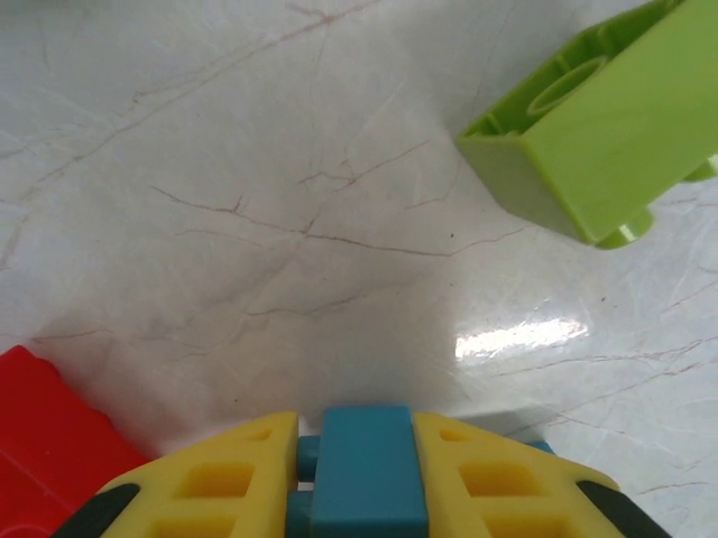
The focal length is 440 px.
> Depth-wise, which is further back, the red brick @ x=45, y=432 or the lime green brick @ x=607, y=123?
red brick
> From where this photo was taken, how far away is the blue brick @ x=359, y=478 in mm? Just the number.
72
> Give me the depth of the spot at pixel x=315, y=457. Use mm. Just the number.
84
> Depth of the spot at pixel x=233, y=34 from the viewer in mm? Just the number.
79
